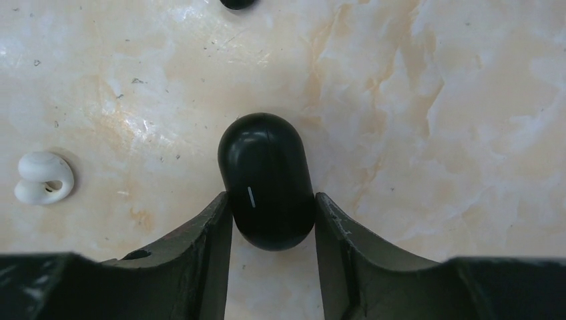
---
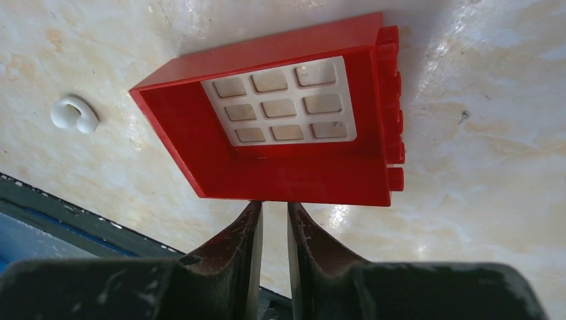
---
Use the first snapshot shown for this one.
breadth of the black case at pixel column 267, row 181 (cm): 3.8
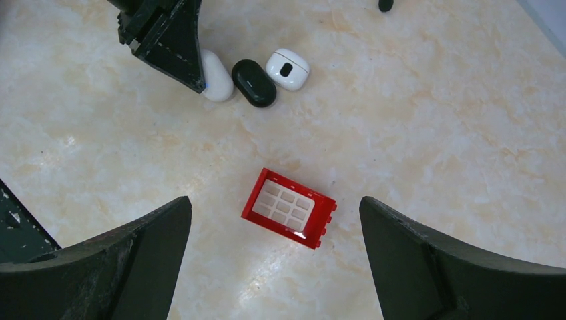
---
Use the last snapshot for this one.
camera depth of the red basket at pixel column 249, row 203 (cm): 34.0
